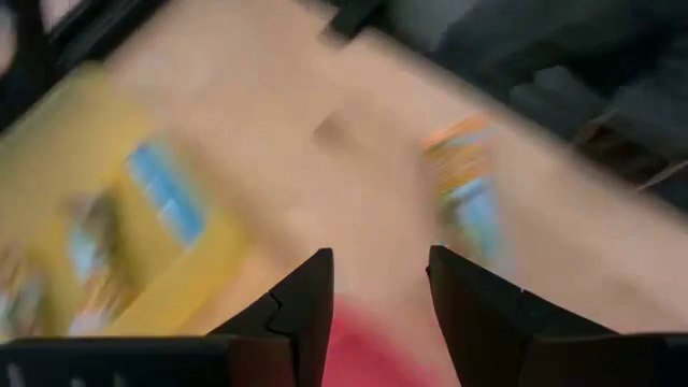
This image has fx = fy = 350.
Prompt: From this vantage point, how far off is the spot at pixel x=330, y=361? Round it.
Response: 21 cm, roughly.

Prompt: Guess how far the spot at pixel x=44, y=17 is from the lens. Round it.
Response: 30 cm from the camera.

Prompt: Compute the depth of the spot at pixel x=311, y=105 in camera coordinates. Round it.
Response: The camera is 28 cm from the spot at pixel x=311, y=105.

